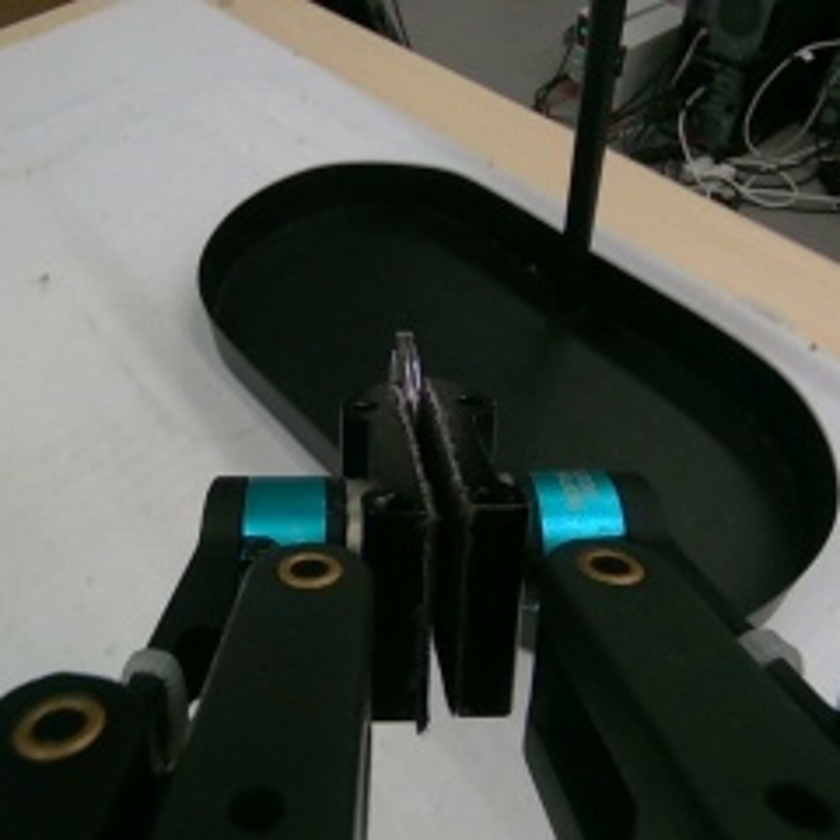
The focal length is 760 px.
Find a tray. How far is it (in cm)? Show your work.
Location: (659, 404)
Edges: (201, 255), (834, 471)
Size in pixels = sqrt((834 - 201)**2 + (471 - 255)**2) = 669 px
Actual size ~ 28.6 cm
Depth = focal length * actual size / size in pixels = 760 * 28.6 / 669 = 32.5 cm
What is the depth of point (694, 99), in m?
1.545
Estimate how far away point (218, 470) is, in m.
0.327
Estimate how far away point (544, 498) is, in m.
0.086
